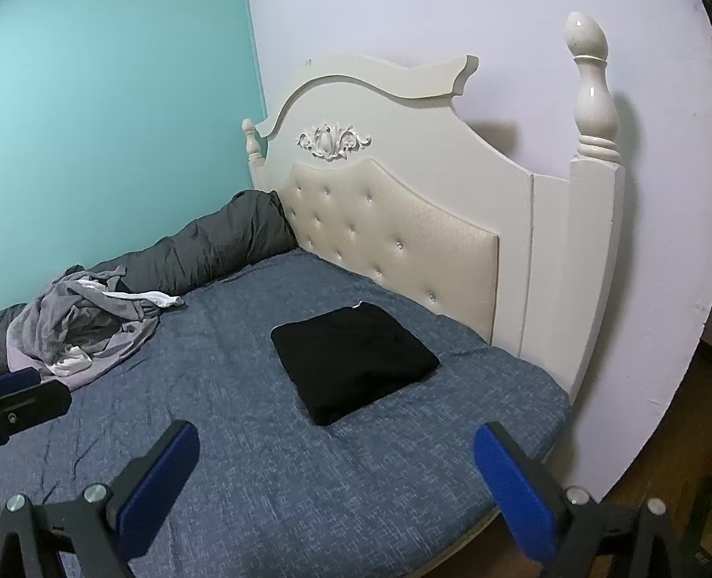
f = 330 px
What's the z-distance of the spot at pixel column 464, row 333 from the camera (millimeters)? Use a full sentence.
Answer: Relative to the camera, the spot at pixel column 464, row 333 sits at a depth of 595 millimeters.
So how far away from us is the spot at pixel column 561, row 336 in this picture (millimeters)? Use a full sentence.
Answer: From where the picture was taken, the spot at pixel column 561, row 336 is about 441 millimeters away.
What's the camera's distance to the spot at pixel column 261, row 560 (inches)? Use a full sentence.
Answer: Measured from the camera, the spot at pixel column 261, row 560 is 11.3 inches away.
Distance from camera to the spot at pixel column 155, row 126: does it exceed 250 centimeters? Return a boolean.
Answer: false
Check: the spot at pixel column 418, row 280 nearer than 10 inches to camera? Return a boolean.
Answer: false
